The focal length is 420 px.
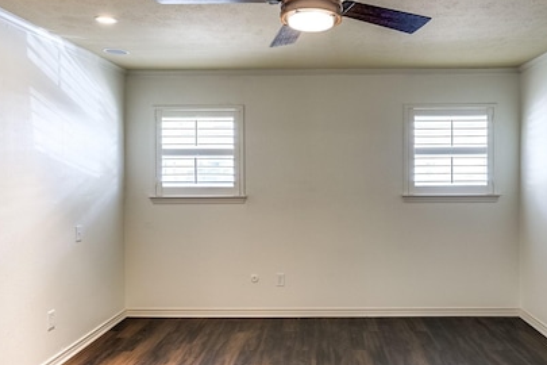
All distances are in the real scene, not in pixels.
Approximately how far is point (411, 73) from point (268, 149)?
1639mm

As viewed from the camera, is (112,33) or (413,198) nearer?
(112,33)

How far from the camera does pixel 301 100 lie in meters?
4.27

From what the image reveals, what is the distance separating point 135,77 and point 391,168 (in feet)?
9.04

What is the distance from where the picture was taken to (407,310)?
4139 mm

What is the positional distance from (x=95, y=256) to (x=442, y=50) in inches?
140

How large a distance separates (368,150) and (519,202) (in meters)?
1.64

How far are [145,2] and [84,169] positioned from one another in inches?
68.7

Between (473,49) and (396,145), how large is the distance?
1.16 metres

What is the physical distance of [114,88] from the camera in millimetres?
4301

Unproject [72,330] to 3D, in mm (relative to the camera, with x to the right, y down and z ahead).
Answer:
(-1608, 1203, 3650)

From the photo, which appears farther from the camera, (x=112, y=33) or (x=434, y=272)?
(x=434, y=272)

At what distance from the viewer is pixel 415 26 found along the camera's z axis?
6.80 ft

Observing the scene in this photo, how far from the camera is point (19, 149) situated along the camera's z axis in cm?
308

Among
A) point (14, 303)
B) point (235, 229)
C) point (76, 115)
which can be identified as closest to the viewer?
point (14, 303)

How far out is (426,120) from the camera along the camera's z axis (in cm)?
411

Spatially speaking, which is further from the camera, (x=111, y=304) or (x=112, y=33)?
(x=111, y=304)

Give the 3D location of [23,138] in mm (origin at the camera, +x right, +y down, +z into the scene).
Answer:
(-1678, -300, 3112)

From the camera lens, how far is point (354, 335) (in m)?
3.71

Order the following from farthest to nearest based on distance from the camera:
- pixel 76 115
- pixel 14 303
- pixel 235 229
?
pixel 235 229, pixel 76 115, pixel 14 303

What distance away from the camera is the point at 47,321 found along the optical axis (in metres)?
3.33

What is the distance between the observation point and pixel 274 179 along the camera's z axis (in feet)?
14.2

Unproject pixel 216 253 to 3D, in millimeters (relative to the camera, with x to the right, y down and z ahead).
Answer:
(-556, 725, 4400)
